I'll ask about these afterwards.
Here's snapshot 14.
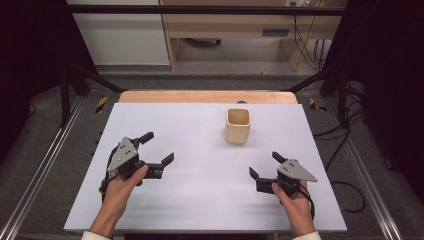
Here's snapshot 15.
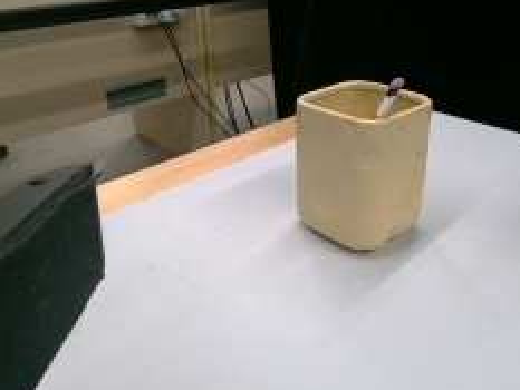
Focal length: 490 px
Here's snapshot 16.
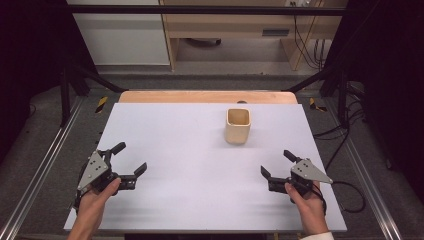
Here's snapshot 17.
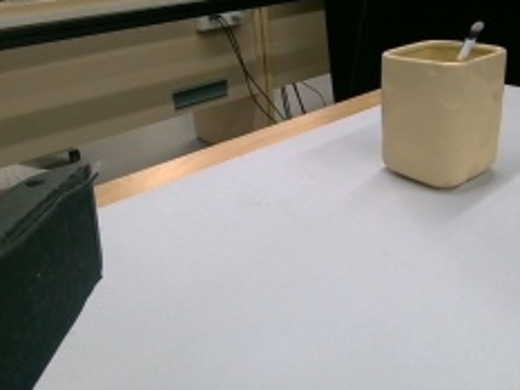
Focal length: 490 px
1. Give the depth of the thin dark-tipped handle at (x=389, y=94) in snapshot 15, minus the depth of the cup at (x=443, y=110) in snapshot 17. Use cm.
-6.4 centimetres
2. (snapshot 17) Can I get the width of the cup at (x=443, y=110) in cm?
9.7 centimetres
